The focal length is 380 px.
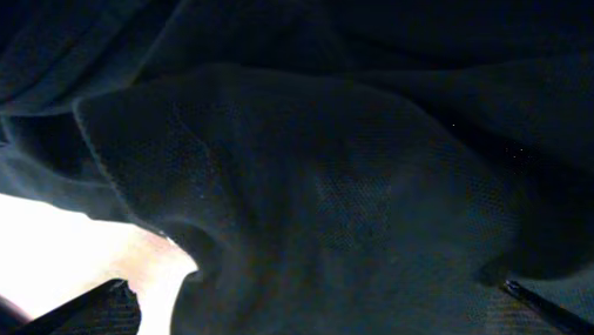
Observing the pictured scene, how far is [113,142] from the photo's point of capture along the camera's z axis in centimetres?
9.3

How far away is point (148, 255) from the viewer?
10.21 inches

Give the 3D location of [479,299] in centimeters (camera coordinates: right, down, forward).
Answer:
(5.7, 4.1, 11.7)

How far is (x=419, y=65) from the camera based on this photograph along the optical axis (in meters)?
0.111

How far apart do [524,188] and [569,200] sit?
0.052ft

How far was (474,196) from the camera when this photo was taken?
9.5cm

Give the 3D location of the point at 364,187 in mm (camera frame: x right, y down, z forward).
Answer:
(18, 5, 99)

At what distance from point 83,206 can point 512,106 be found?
0.211m

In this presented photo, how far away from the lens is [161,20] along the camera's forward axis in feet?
0.440

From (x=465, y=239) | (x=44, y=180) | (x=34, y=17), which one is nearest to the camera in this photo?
(x=465, y=239)

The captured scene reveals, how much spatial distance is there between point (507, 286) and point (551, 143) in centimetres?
3.7

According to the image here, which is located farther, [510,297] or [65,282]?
[65,282]

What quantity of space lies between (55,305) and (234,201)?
0.375 m

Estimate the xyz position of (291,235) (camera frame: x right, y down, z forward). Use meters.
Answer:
(-0.001, 0.020, 0.111)

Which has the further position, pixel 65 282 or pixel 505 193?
pixel 65 282

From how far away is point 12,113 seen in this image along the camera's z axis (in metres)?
0.140

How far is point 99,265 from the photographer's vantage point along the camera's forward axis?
0.298 m

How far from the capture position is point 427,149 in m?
0.092

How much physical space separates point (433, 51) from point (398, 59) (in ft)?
0.034

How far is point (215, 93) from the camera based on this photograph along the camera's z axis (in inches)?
3.81

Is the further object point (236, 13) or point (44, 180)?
point (44, 180)

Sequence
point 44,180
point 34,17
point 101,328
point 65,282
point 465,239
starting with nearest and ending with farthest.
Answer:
1. point 101,328
2. point 465,239
3. point 34,17
4. point 44,180
5. point 65,282

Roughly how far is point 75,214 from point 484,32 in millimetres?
282
